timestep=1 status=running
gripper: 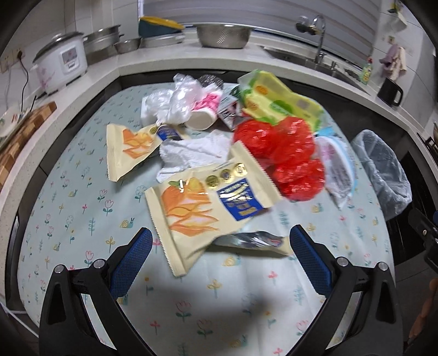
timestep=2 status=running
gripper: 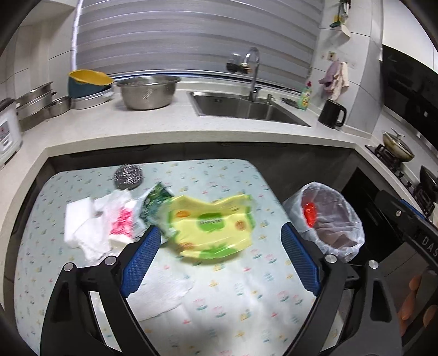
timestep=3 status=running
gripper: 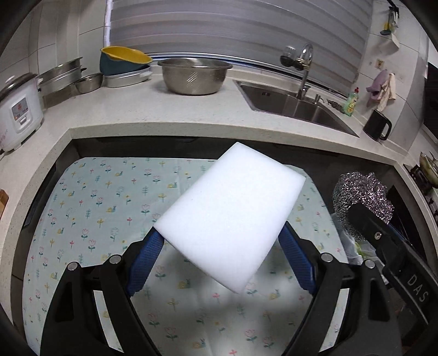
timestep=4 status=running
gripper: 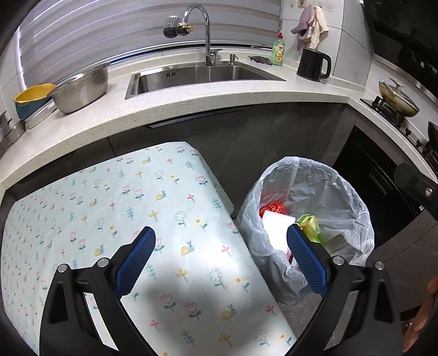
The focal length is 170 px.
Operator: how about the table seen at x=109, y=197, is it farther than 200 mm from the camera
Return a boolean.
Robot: True
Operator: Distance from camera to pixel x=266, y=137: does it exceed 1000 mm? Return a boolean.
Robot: False
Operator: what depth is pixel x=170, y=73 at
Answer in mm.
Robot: 691
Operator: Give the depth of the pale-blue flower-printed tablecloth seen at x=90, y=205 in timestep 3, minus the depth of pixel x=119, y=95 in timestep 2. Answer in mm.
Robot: -463
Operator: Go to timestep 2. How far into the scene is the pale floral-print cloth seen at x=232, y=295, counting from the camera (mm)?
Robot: 216
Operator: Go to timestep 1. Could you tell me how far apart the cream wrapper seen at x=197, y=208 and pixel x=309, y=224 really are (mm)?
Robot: 144
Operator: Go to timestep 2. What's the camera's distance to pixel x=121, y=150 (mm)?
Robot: 438
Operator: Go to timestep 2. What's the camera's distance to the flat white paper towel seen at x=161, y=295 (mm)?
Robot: 200
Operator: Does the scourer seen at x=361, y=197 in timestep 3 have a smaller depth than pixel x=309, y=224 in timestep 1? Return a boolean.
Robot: True
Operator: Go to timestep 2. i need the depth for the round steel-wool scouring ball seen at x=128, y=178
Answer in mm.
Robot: 343
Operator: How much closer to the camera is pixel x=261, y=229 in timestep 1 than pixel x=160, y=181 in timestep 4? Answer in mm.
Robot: 88
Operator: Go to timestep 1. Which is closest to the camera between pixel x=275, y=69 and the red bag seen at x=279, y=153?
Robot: red bag seen at x=279, y=153
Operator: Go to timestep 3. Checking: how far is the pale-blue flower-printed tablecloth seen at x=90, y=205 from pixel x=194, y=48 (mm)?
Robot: 869
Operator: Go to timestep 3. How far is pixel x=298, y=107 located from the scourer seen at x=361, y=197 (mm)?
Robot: 900
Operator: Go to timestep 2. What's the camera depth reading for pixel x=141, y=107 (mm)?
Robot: 551
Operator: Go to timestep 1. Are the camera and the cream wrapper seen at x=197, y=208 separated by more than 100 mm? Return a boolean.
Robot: True
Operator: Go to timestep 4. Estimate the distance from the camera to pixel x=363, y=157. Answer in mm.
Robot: 633
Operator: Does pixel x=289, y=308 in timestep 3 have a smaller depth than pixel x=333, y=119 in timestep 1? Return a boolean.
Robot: True
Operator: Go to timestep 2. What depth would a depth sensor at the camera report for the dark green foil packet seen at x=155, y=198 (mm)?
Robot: 288
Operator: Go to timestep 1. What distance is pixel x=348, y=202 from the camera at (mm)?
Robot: 210
